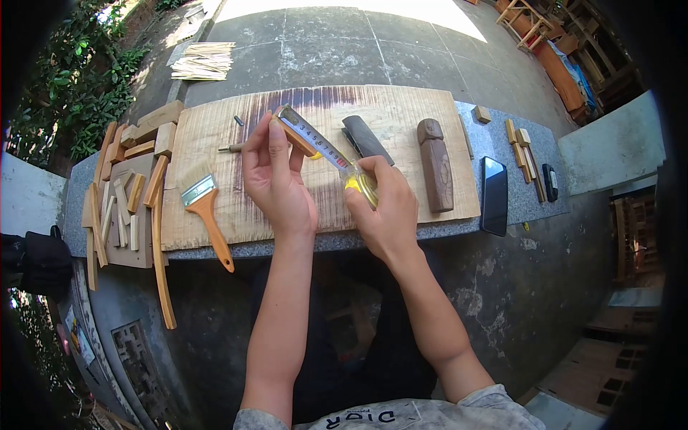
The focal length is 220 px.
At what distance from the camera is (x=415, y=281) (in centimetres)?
26.8

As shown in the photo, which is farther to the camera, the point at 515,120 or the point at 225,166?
the point at 515,120

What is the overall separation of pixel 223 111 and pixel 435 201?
0.40 meters

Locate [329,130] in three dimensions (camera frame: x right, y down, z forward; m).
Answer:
(-0.016, -0.140, 0.346)

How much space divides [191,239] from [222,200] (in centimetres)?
8.4

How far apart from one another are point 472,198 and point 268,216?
1.138ft

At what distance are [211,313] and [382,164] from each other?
1026 millimetres

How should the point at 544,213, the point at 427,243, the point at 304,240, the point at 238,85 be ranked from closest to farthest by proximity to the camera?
the point at 304,240
the point at 544,213
the point at 427,243
the point at 238,85

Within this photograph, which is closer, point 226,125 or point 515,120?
point 226,125

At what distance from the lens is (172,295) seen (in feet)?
2.75

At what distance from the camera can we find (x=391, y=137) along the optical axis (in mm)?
356

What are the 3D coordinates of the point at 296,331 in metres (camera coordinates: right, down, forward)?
(-0.057, 0.155, 0.263)

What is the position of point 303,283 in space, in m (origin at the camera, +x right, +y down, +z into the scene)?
(-0.045, 0.086, 0.271)

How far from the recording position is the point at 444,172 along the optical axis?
312 millimetres

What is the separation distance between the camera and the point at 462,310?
1.00 m

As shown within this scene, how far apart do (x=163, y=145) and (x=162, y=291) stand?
26.1 cm

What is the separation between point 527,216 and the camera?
0.40 m

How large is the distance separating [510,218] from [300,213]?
45.0 centimetres

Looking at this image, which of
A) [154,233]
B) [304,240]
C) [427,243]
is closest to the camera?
[304,240]

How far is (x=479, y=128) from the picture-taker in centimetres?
41.2

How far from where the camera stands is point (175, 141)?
318 millimetres

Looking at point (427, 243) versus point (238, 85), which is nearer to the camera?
point (427, 243)

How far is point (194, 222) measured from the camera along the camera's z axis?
303mm
